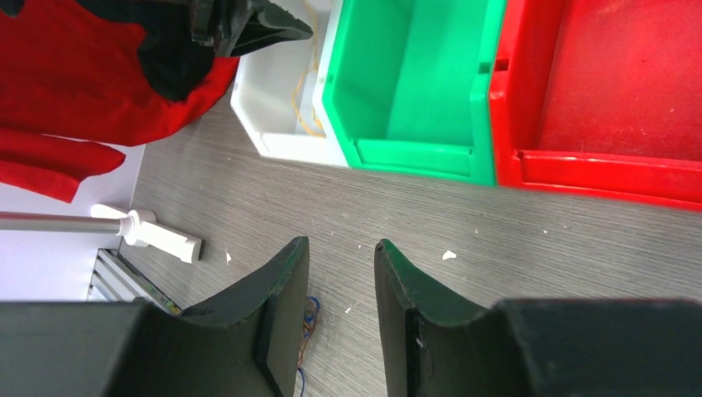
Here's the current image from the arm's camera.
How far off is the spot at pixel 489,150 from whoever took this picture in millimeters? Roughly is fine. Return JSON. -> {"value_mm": 208}
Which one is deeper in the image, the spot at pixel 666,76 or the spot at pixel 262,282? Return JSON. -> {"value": "spot at pixel 666,76"}
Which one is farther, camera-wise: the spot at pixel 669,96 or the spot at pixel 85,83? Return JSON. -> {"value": "spot at pixel 85,83"}
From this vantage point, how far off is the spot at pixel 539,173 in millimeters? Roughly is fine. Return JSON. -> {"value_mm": 201}
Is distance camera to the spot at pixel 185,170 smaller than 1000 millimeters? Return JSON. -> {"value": true}
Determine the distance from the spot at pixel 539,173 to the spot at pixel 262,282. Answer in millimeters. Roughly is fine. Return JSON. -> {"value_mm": 174}
